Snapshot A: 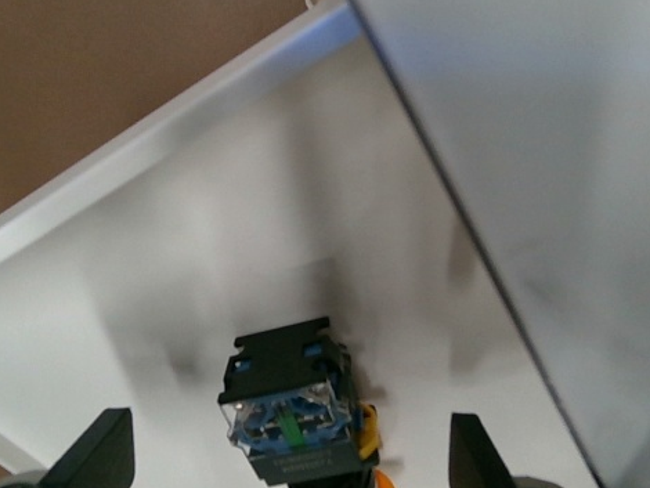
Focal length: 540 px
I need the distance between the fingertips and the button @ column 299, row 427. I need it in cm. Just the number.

1.0

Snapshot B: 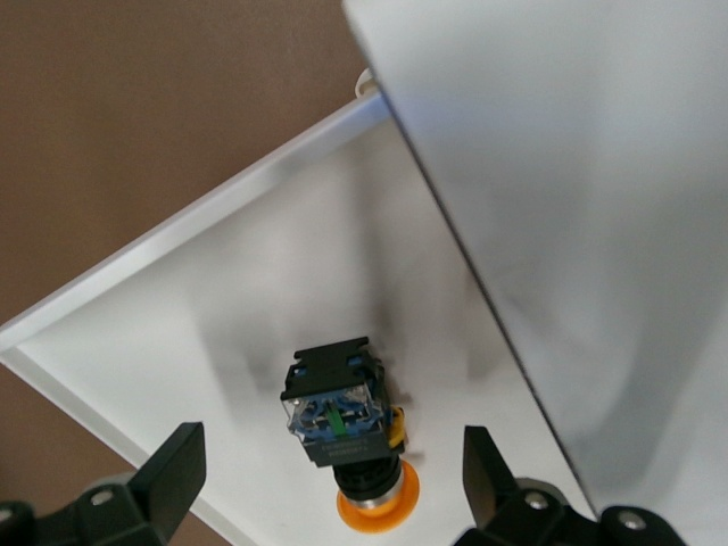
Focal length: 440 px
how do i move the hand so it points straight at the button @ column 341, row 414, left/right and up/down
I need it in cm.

right: 0.2 / up: 0.8

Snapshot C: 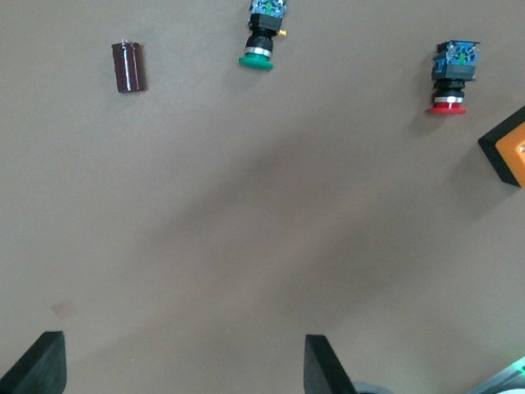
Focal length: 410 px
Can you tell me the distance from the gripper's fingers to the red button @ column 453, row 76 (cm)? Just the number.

43.5

